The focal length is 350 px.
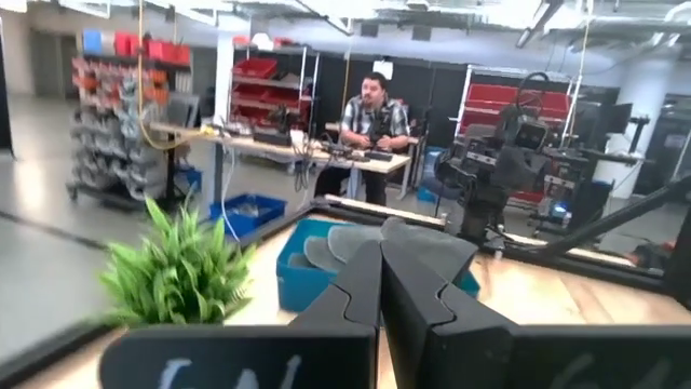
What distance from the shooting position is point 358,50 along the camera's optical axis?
4.125 m

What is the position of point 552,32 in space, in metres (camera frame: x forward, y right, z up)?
(3.824, 2.252, 1.823)

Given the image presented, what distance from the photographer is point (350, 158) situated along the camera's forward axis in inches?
91.65

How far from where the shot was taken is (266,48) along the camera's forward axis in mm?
3659

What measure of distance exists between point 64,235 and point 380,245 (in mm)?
2990

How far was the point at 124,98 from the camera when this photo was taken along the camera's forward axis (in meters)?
2.712

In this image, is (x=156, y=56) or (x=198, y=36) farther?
(x=198, y=36)

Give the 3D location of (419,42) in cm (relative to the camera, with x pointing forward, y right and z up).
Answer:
(403.8, 82.3, 180.0)

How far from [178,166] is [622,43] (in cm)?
469.6

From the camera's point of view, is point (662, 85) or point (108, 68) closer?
point (108, 68)

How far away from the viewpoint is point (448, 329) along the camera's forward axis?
2.22 inches

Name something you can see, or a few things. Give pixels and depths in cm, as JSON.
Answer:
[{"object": "desk", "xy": [381, 166], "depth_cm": 221.0}]

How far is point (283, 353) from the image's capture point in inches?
1.38

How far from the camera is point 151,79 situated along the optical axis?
2.672 meters

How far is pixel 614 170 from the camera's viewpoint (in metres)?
3.300

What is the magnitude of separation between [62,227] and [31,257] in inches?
18.32

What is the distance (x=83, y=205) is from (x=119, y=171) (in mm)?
410

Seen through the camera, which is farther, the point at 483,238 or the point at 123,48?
the point at 123,48
